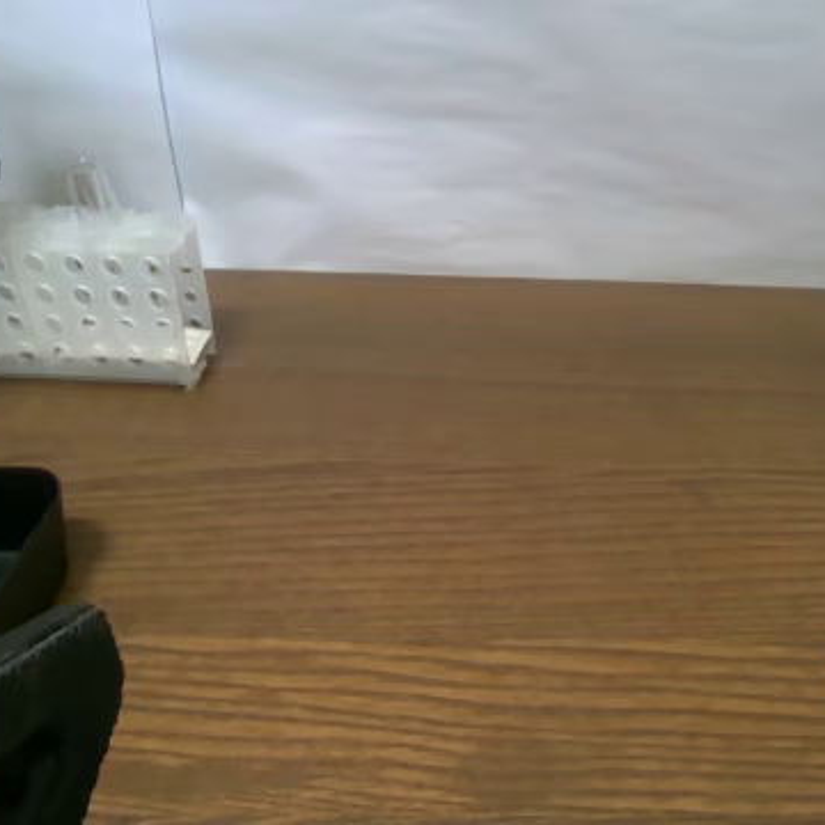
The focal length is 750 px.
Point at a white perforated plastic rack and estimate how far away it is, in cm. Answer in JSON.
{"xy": [26, 289], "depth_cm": 43.0}
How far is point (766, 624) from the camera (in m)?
0.32
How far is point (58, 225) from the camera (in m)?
0.44
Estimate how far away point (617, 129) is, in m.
0.56
